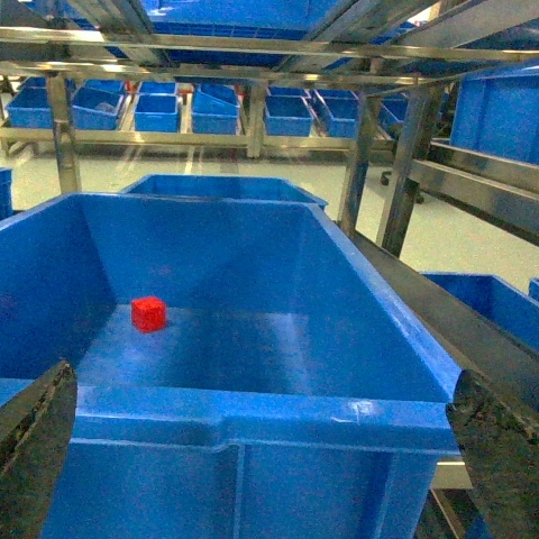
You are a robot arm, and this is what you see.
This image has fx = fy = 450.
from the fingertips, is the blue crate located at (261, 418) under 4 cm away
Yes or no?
no

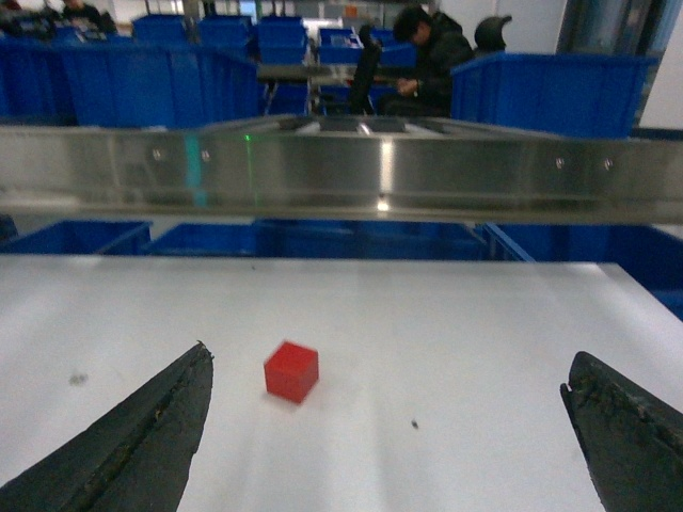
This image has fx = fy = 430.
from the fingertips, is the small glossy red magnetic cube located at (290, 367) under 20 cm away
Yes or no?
no

